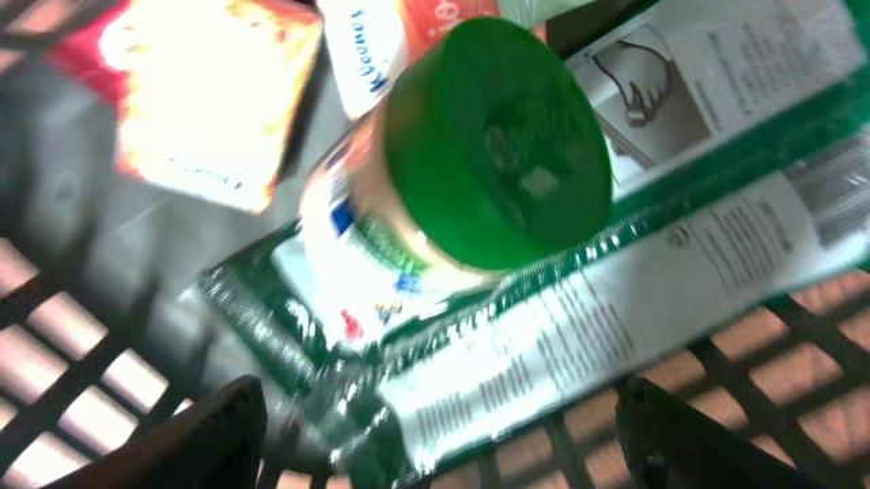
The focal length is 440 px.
Teleop check — nudging the hand 2 inches forward, would it still be short of the printed barcode at x=829, y=177? (Y/N)
Y.
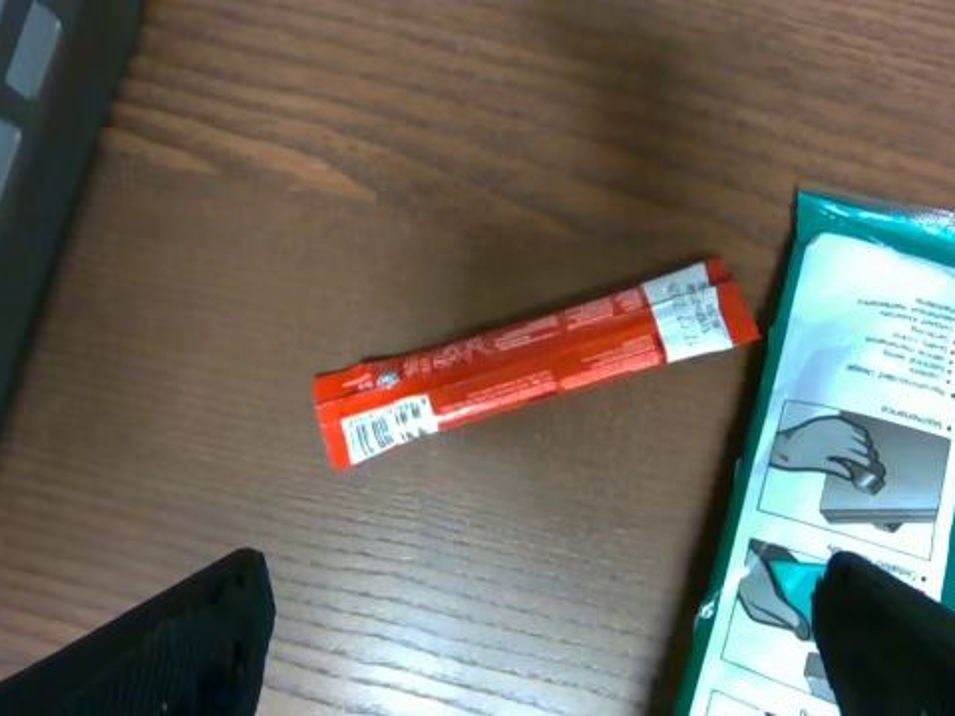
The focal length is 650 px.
Teleop check — nudging the hand 8 inches forward, would it still be short of the red Nestle snack packet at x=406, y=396? (Y/N)
N.
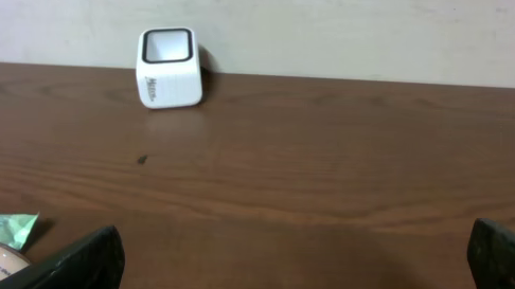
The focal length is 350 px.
Teleop check — nudging the hand 10 inches forward, would it still be short of the green-and-white pack? (Y/N)
N.
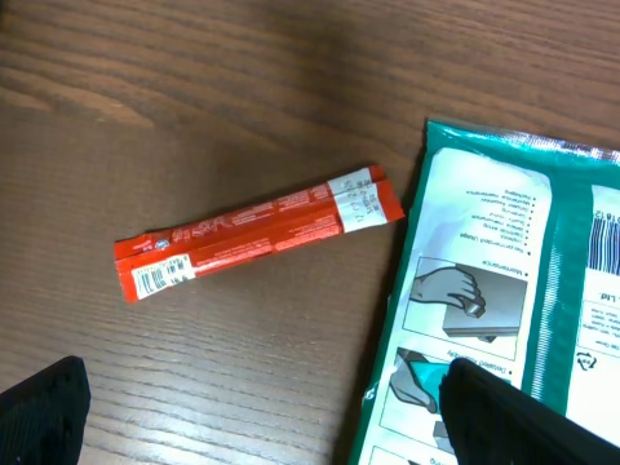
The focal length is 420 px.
Teleop check — nudging the hand 2 inches forward, would it still be short of the red stick pack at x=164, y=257? (Y/N)
Y.
